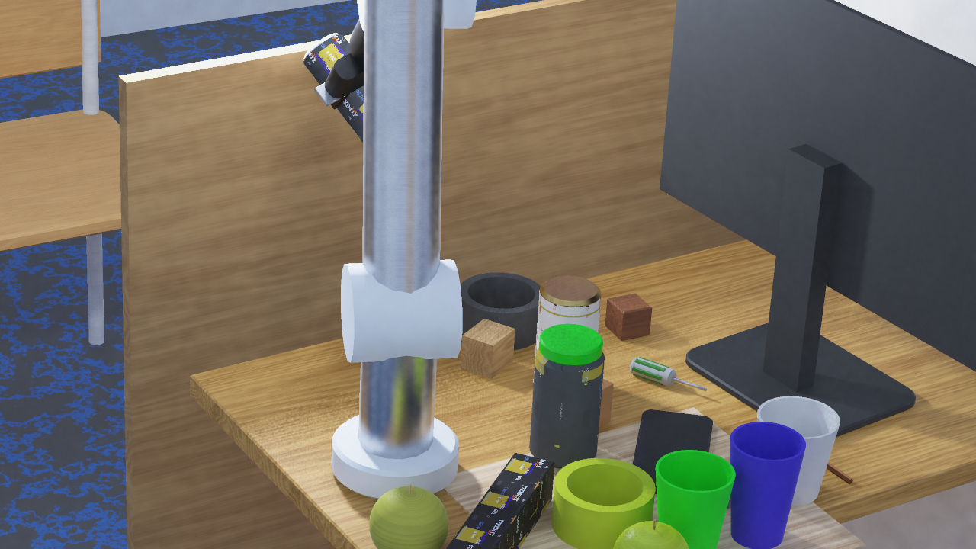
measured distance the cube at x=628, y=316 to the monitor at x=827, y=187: 0.31 metres
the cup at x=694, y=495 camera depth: 2.40 metres
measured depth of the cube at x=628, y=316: 2.84 metres
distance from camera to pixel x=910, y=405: 2.75 metres
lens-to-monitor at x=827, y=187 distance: 2.64 metres
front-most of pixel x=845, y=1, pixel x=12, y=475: pixel x=845, y=1
